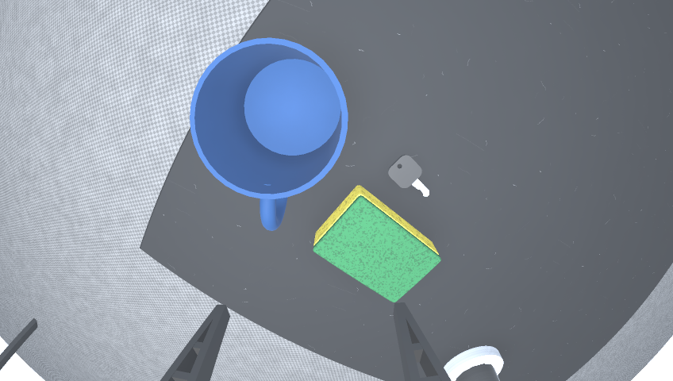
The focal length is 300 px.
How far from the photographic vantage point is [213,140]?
0.165m

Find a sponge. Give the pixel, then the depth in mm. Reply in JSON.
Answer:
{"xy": [375, 245], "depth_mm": 236}

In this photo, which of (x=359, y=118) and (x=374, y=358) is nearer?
(x=359, y=118)

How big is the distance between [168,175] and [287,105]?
0.133 metres

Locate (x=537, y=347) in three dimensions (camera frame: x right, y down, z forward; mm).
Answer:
(308, 240, 338)

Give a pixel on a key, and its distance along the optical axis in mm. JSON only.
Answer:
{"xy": [407, 174], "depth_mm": 245}

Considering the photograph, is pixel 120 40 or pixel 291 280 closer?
pixel 291 280

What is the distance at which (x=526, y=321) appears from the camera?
315mm

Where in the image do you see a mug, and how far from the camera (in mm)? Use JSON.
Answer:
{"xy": [268, 121], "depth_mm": 230}

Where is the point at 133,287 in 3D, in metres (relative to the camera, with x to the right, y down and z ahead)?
(-0.980, 0.470, 1.154)

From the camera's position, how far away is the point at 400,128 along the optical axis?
235 mm

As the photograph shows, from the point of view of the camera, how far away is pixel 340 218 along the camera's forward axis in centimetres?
22.9

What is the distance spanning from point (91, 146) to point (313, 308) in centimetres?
119.2

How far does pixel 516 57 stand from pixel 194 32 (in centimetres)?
93.3

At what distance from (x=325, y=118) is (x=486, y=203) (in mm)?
167

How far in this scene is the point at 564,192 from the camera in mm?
252

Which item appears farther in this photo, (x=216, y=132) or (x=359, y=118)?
(x=359, y=118)

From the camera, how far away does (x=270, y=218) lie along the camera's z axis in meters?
0.175

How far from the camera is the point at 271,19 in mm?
205

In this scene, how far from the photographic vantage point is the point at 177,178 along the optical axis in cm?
25.1
